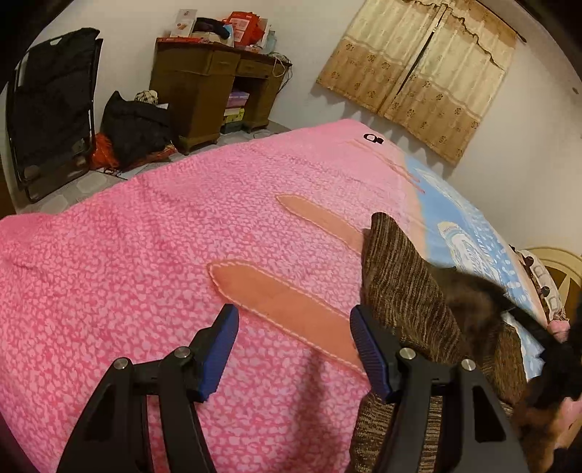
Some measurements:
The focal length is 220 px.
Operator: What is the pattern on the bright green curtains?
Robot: The curtains are beige, not green.
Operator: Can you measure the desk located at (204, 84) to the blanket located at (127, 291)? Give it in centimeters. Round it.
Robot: 132 cm
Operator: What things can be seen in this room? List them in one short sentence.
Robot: There is a bed with a pink cover, a dark brown cloth, a wooden desk, a black bag, a folded black chair or frame, curtains and black gripper fingers.
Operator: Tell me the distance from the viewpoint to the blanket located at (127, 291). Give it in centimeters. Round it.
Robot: 10 cm
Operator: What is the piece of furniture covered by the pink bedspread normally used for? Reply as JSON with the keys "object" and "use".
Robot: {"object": "bed", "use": "sleeping or resting"}
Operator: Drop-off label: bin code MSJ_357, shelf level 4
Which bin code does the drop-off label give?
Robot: MSJ_357
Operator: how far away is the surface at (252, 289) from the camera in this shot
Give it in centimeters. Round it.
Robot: 14 cm
